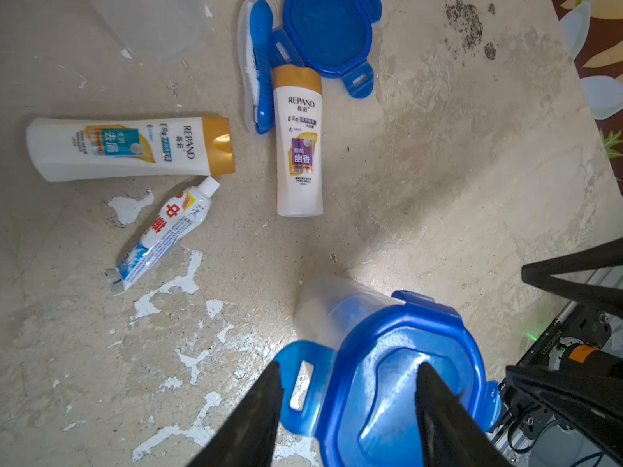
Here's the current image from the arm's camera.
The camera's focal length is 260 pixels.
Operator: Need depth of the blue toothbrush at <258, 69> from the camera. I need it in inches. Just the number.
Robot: 8.7
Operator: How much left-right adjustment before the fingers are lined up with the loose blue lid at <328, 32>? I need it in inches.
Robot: left 0.7
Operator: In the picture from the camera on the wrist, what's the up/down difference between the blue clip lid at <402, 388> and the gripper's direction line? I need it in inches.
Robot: down 1.0
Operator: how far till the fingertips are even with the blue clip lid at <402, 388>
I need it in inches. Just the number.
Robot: 0.6
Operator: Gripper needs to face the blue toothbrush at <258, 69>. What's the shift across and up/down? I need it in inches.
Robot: left 3.0 / up 4.0
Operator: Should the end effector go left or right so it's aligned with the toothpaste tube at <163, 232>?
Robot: left
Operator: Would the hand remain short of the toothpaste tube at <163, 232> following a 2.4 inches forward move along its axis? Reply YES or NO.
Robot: YES
